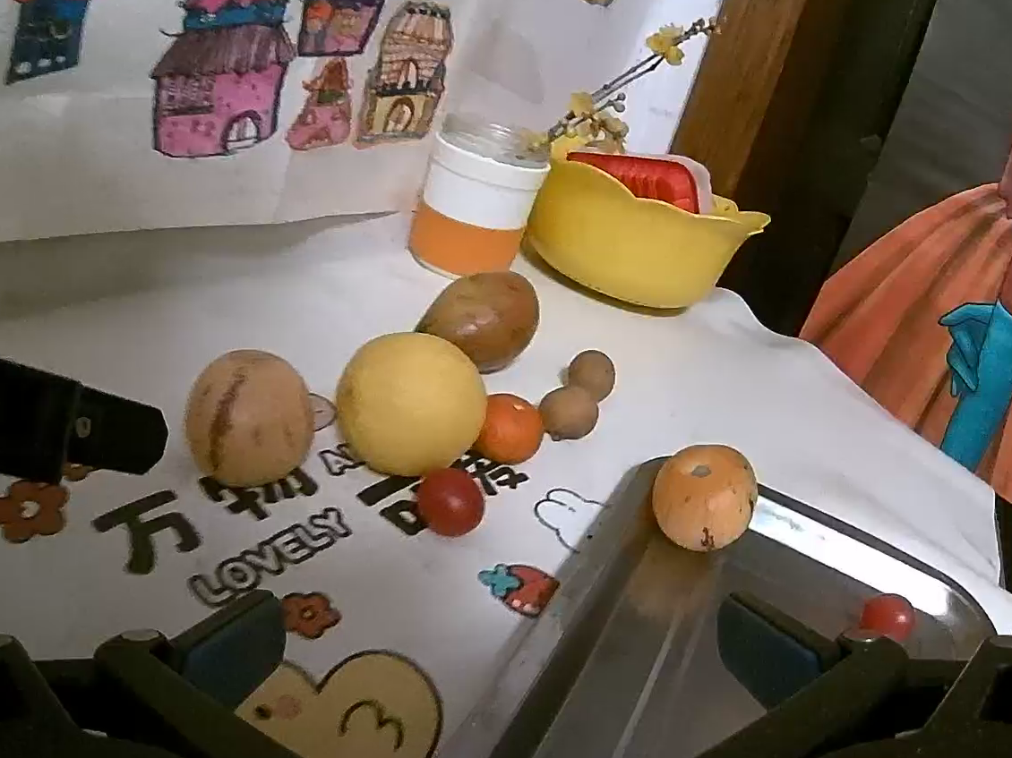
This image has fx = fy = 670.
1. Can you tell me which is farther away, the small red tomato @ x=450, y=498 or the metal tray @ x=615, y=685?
The small red tomato sits farther back.
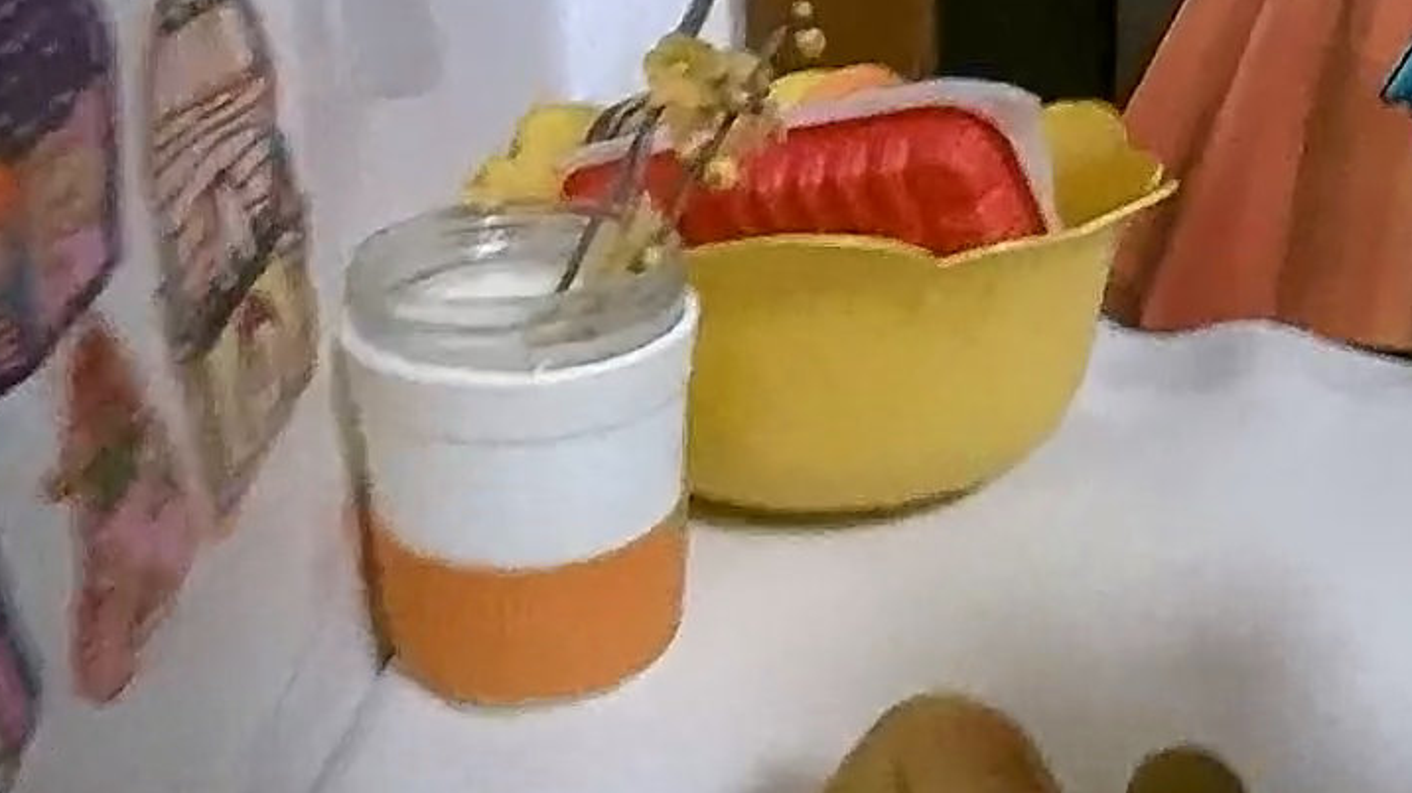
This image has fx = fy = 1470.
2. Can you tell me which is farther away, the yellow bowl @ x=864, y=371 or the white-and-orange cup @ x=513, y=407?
The yellow bowl sits farther back.
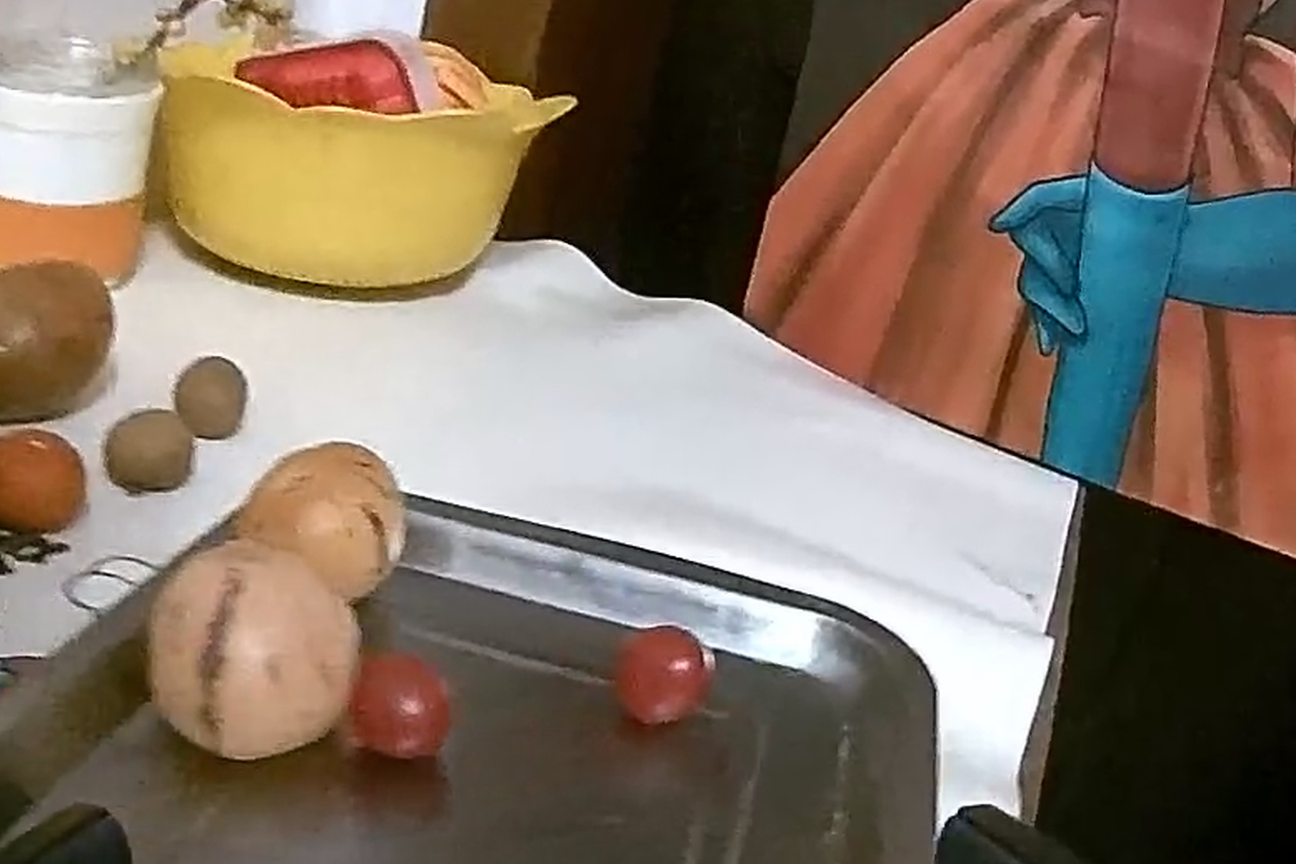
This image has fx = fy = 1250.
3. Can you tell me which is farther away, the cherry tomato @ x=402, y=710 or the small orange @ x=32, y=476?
The small orange sits farther back.
